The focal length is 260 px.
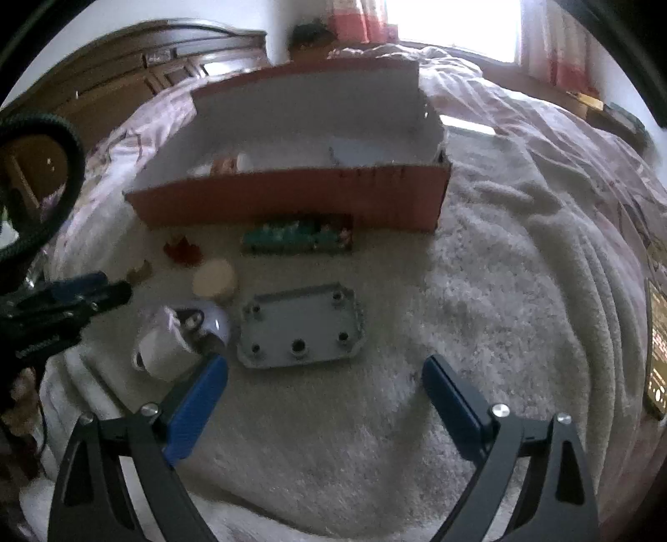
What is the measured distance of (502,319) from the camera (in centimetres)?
11.9

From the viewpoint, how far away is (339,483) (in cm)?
9.1

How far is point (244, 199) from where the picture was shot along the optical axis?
16.5 centimetres

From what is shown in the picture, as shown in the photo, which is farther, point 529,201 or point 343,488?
point 529,201

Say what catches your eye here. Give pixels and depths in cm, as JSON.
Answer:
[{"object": "grey plate", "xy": [299, 325], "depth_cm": 13.6}]

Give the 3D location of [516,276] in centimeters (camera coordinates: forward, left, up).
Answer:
(13.2, -12.7, 0.6)

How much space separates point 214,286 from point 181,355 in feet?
0.156

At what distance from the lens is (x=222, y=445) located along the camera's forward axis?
0.106 metres

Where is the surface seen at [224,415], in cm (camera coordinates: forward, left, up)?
(11.5, 5.2, -6.9)

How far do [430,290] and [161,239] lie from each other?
0.224m

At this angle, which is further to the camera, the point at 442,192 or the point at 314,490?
the point at 442,192

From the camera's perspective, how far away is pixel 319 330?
134 mm

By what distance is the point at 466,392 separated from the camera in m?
0.077

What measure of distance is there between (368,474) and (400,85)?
311 mm

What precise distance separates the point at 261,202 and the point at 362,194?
68mm

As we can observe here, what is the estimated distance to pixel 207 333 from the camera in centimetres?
12.6

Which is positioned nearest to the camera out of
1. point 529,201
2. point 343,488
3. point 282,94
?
point 343,488

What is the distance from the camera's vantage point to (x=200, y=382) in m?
0.087
